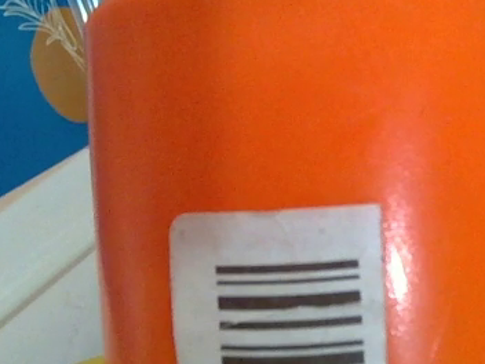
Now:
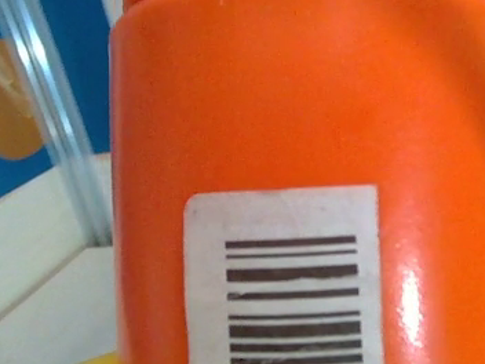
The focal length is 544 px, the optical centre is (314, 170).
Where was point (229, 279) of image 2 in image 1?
moved
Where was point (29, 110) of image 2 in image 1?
hidden
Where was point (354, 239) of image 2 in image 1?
moved
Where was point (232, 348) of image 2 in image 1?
moved
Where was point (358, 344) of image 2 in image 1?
moved
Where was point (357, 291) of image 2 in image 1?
moved
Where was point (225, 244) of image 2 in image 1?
moved
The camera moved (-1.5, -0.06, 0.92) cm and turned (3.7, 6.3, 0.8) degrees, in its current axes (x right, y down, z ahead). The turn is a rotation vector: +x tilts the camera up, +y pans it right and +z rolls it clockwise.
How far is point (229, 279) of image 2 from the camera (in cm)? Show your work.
In image 1: it moved, so can't triangulate
Estimated depth ≈ 5.2 cm
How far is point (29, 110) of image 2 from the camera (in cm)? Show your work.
In image 1: hidden, so can't triangulate
Estimated depth ≈ 76.4 cm
